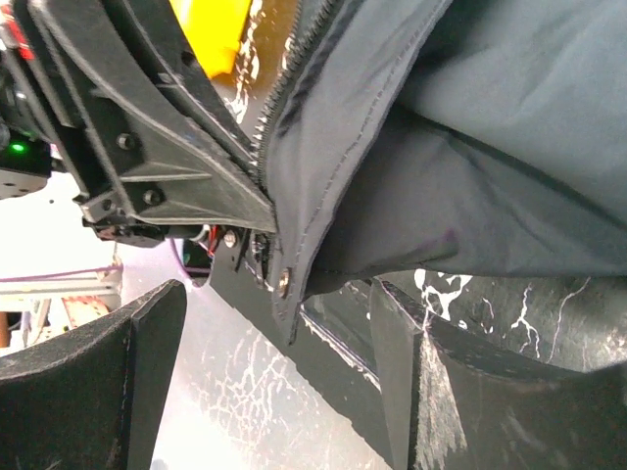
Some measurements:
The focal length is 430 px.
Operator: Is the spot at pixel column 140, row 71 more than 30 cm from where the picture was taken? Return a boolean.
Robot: false
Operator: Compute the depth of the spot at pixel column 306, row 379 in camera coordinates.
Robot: Estimated at 40.7 cm.
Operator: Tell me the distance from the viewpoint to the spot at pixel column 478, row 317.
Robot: Depth: 28.7 cm.
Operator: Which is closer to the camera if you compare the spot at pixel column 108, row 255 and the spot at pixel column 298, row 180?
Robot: It looks like the spot at pixel column 298, row 180 is nearer.
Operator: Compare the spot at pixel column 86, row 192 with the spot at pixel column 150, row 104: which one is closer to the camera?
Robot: The spot at pixel column 150, row 104, it seems.
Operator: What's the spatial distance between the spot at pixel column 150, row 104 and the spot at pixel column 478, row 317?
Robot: About 23.8 cm.
